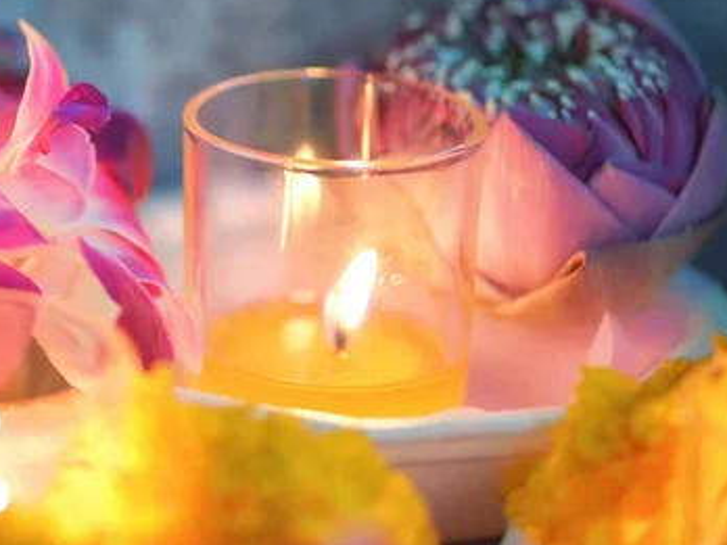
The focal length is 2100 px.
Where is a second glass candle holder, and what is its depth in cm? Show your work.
Position in the image: (331, 241)
Edges: (310, 69), (356, 412)
Apparent size = √((356 − 310)² + (412 − 69)²) = 346 px
True size ≈ 6.1 cm
Distance from the camera = focal length × true size ÷ apparent size = 2100 × 6.1 ÷ 346 = 37.0 cm
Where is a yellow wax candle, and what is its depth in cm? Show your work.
Position in the image: (324, 372)
Edges: (205, 349), (466, 376)
Apparent size = √((466 − 205)² + (376 − 349)²) = 262 px
True size ≈ 4.6 cm
Distance from the camera = focal length × true size ÷ apparent size = 2100 × 4.6 ÷ 262 = 36.9 cm
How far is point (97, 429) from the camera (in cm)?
26.4
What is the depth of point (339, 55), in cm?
45.0
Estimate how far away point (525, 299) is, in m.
0.40
